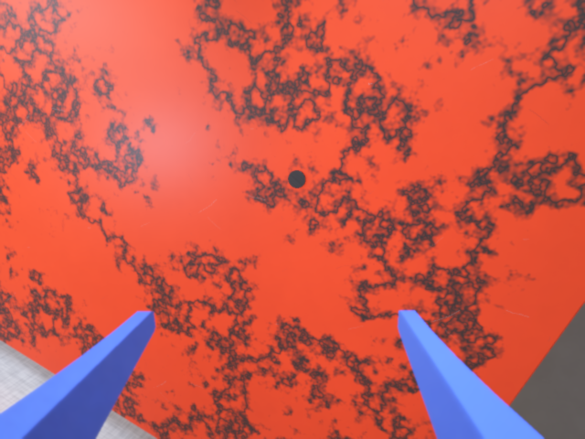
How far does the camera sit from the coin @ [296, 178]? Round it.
~38 cm
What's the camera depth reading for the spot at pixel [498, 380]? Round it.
~37 cm
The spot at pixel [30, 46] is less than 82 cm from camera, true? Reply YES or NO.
YES
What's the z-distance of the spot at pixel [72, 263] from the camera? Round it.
~51 cm
